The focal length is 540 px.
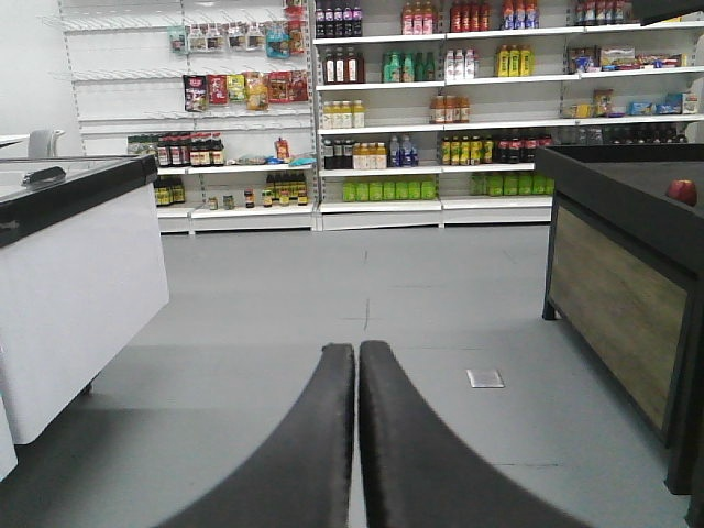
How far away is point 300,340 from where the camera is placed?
233.0 cm

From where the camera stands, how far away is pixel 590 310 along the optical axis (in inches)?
75.77

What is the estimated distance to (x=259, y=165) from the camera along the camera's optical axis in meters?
4.042

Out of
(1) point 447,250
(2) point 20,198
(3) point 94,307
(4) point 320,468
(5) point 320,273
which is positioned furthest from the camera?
(1) point 447,250

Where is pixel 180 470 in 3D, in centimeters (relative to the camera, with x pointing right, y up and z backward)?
(-48.1, -64.1, -157.4)

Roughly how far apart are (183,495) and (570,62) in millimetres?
3760

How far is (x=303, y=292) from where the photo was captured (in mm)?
2875

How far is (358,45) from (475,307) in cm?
229.1

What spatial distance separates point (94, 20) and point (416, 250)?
2.913 m

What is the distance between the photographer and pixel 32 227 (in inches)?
46.61

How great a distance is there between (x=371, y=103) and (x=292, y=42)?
2.410ft

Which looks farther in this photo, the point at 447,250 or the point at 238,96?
the point at 238,96

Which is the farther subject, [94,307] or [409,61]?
[409,61]

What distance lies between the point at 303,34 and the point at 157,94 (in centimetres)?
120.6

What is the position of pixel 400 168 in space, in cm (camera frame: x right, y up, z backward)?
(38.0, 57.2, -398.9)

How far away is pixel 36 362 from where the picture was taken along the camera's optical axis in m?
1.213

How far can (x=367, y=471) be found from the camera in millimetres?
101

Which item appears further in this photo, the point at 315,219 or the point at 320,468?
the point at 315,219

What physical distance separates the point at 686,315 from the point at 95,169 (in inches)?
62.06

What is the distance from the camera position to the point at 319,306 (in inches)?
105.87

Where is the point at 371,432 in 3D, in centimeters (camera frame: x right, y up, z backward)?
(0.4, -3.3, -9.5)

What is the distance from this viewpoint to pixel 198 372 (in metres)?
2.108

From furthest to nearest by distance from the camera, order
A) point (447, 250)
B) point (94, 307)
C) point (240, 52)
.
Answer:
point (240, 52) > point (447, 250) > point (94, 307)
